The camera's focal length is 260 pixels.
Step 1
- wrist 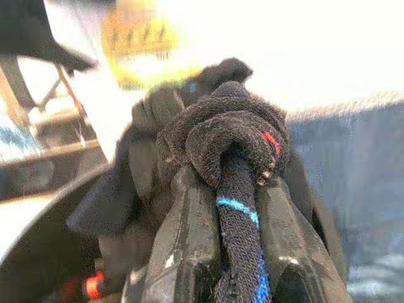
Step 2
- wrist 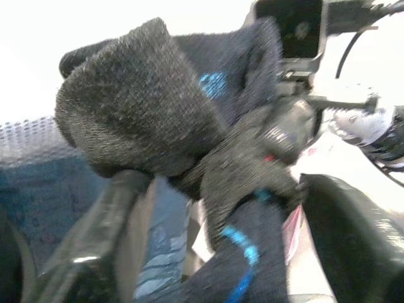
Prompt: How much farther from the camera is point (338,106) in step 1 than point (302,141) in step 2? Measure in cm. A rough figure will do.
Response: 18 centimetres

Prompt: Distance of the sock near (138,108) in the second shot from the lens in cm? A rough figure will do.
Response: 8 centimetres

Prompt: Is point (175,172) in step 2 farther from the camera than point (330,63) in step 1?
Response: no

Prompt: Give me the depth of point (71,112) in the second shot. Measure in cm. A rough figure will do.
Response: 9 centimetres

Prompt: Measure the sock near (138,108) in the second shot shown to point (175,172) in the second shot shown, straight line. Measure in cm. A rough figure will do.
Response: 3 centimetres

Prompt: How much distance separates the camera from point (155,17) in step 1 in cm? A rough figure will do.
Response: 20 centimetres

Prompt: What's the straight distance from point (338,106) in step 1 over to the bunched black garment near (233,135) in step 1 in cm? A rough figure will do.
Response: 25 centimetres

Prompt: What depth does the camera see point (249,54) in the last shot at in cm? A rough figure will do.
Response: 10 centimetres

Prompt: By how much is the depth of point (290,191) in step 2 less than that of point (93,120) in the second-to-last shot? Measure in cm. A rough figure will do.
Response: 19 centimetres

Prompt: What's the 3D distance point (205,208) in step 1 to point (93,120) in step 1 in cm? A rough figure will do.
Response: 24 centimetres

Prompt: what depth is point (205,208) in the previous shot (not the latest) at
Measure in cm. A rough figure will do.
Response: 6 centimetres

